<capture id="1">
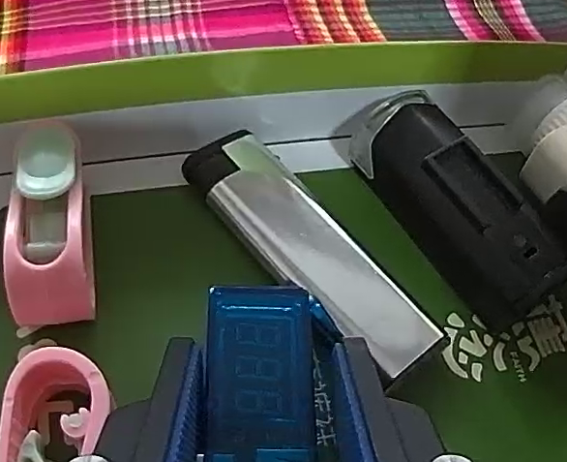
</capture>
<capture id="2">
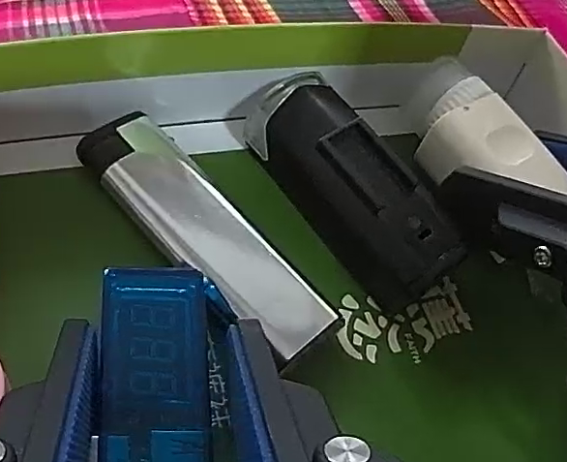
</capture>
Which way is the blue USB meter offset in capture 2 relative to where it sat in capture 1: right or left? Left.
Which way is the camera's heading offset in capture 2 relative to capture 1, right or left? Right.
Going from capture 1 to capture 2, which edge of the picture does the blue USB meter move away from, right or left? Right.
